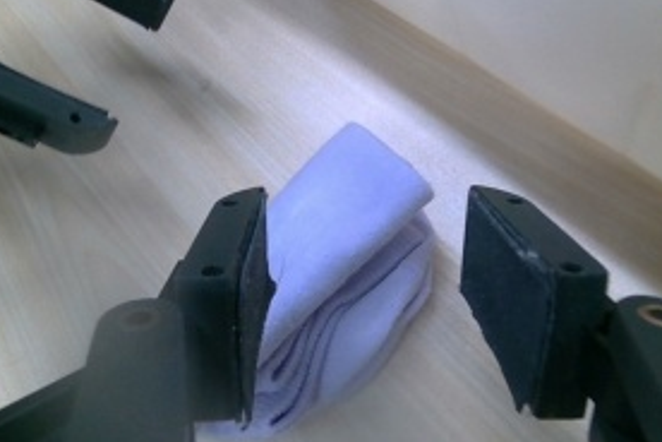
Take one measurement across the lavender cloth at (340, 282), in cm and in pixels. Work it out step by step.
Real size ≈ 7.9 cm
Endpoints: (308, 412), (376, 139)
Size in pixels = sqrt((376 - 308)^2 + (412 - 139)^2) = 281 px
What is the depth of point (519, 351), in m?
0.08
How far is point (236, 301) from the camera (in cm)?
7.1
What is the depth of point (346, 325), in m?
0.14
